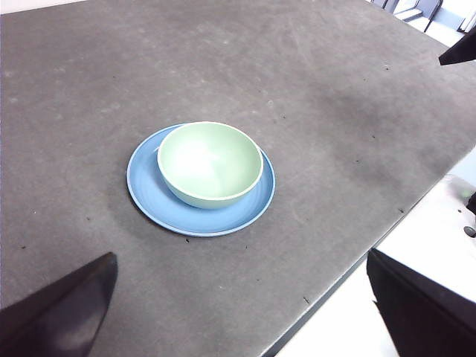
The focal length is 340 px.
Prompt: If the blue plate @ (152, 196) were pushed to the right in the image, would it end up nearer the photo's centre?
Response: yes

Prompt: Which way, left or right, is the wrong direction to pan the camera to centre the blue plate @ (152, 196)?
Response: right

